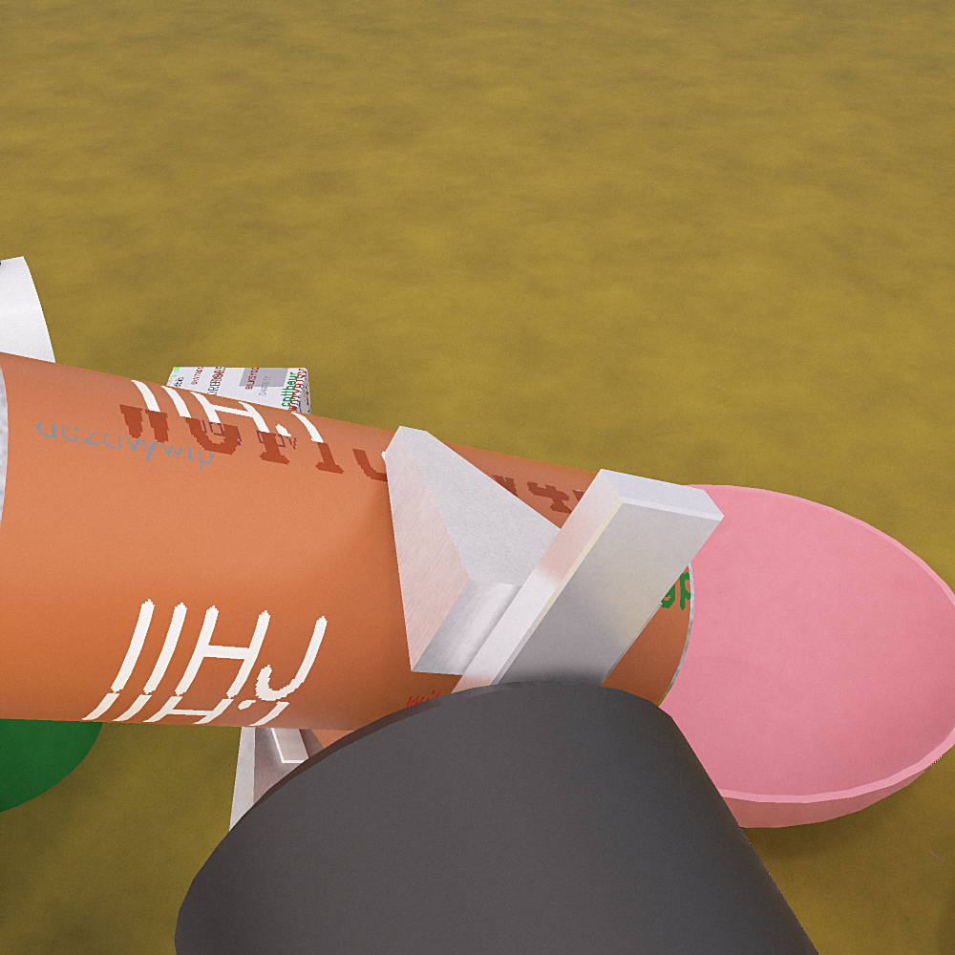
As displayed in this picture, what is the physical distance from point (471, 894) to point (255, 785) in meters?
0.08

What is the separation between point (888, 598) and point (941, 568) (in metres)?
0.09

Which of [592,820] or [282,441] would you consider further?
[282,441]

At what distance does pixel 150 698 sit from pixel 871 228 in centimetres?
80.4

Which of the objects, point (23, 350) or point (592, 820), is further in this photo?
point (23, 350)

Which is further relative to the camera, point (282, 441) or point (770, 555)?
point (770, 555)

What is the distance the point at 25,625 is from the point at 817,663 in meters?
0.40

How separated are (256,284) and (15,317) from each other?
32.7 centimetres

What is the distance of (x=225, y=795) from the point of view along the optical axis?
0.45m

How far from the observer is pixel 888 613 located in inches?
19.14

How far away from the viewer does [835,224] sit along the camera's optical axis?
88.0 cm

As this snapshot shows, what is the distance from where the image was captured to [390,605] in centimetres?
18.7

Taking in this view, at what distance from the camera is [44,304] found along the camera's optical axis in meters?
0.78

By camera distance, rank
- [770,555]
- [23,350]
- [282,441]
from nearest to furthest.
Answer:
[282,441] < [23,350] < [770,555]

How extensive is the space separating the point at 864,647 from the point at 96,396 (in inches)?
15.38

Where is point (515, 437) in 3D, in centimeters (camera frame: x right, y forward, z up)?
(2.0, 65.1, 2.1)

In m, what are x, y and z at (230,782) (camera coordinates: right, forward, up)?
(-0.094, 0.459, -0.116)

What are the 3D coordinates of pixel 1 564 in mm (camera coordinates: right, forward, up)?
(-61, 153, -11)

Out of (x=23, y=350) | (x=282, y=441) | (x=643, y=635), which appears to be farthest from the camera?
(x=23, y=350)

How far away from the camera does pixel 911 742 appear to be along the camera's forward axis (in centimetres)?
43.9

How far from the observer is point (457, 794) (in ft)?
0.44

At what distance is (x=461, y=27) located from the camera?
1302 mm

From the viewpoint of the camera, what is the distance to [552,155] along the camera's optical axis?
993 millimetres
